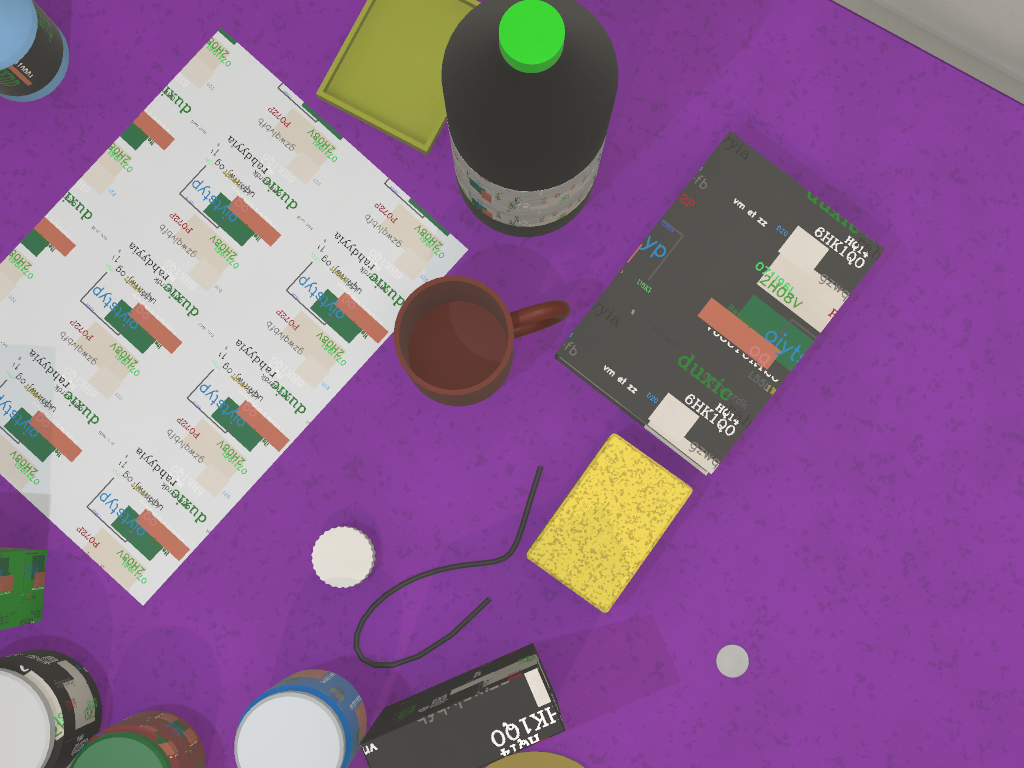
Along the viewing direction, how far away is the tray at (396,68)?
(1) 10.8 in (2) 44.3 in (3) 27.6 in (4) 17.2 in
2
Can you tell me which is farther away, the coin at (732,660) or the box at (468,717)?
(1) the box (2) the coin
2
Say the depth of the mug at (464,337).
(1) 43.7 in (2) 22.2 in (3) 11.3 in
1
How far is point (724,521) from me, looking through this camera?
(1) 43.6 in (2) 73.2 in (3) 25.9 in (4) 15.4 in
1
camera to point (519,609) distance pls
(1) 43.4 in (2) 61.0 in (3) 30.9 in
1
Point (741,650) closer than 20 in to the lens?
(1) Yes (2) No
2
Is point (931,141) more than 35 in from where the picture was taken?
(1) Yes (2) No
1
